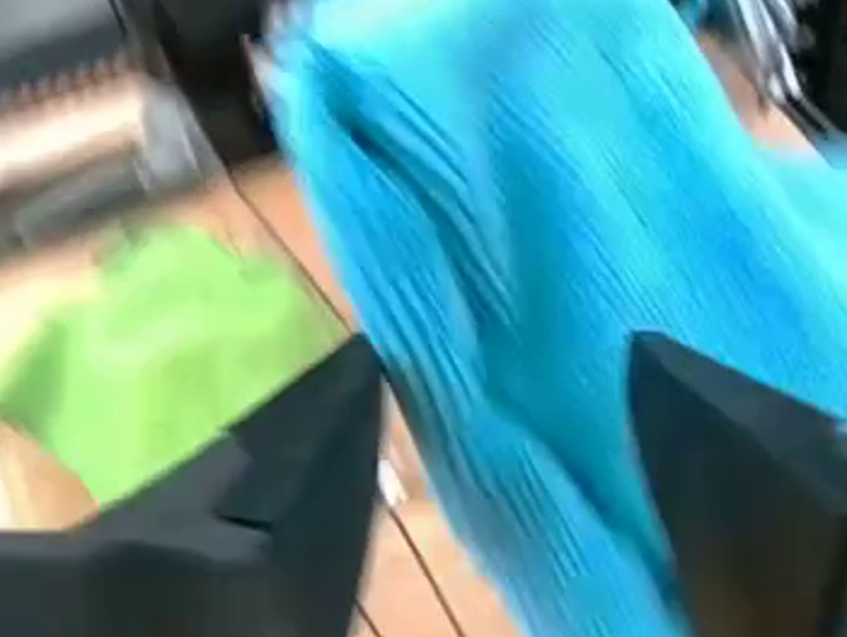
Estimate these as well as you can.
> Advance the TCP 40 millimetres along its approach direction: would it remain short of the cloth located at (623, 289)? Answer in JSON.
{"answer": false}
